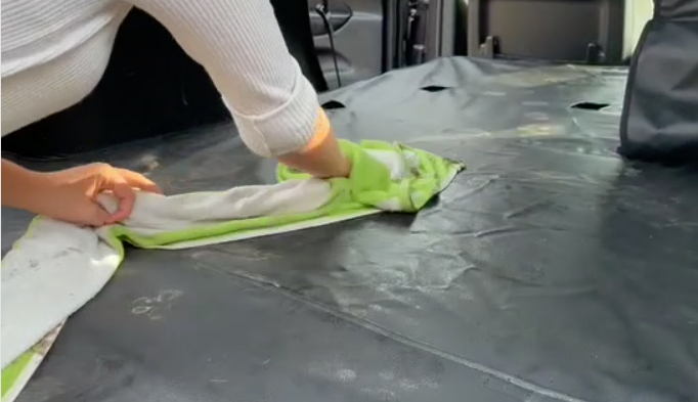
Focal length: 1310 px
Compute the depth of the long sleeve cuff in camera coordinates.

about 1.63 m

